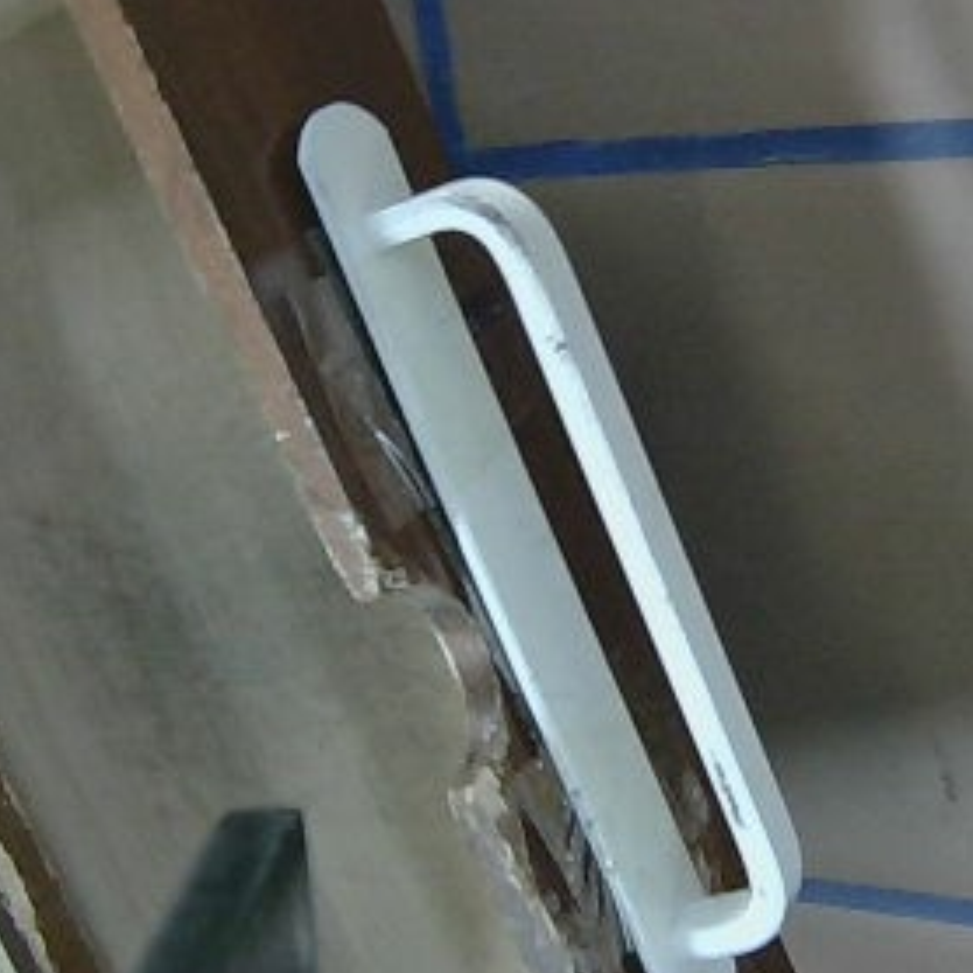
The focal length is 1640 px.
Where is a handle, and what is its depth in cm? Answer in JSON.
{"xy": [691, 932], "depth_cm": 33.4}
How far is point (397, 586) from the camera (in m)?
0.30
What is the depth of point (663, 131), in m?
0.45
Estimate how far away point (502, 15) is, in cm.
45.4
